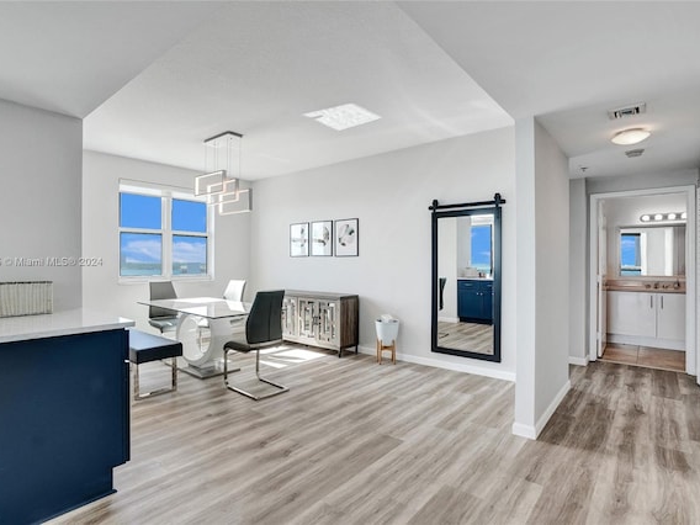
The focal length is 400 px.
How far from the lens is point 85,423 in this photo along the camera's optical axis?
6.68ft

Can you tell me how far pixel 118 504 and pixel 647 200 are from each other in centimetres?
727

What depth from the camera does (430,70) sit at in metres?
2.93

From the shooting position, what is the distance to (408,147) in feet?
16.3

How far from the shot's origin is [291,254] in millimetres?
6378

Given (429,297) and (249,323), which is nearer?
(249,323)

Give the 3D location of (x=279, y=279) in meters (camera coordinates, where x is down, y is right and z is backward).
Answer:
(0.27, -1.18, -6.57)

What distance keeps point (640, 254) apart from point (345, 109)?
17.3 ft

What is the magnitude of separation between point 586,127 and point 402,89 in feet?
4.73

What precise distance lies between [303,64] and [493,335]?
3.25 m

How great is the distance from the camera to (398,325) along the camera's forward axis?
16.3ft

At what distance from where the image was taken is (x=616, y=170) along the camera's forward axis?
15.4 ft

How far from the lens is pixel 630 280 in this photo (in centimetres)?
621

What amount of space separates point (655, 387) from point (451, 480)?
120 inches

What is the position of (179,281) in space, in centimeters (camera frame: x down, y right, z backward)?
(29, -262, -604)

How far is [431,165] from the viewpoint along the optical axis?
4807 millimetres

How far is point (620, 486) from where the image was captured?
2287mm

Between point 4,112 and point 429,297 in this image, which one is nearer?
point 4,112

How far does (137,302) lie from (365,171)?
11.6 ft

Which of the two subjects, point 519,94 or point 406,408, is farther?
point 406,408

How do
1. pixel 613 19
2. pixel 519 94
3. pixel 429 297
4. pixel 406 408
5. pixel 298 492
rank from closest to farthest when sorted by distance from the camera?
pixel 613 19 < pixel 298 492 < pixel 519 94 < pixel 406 408 < pixel 429 297

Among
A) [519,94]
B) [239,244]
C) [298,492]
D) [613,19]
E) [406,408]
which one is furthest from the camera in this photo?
[239,244]

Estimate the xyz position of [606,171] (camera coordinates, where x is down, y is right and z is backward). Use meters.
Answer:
(-1.05, 2.98, -4.73)
